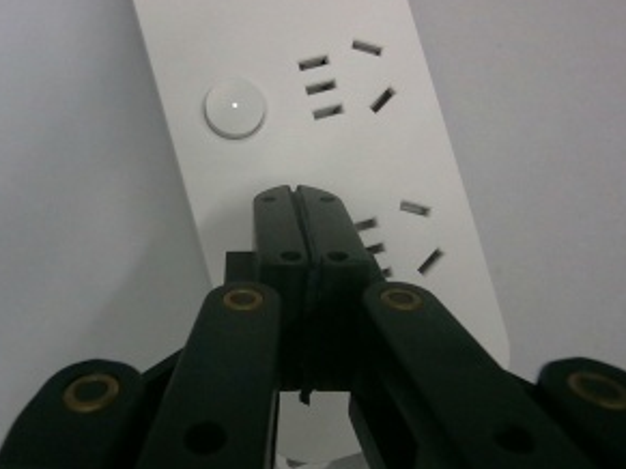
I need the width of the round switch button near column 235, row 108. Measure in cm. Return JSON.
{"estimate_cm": 1.5}
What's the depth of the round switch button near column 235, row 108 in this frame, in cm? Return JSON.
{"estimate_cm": 11.3}
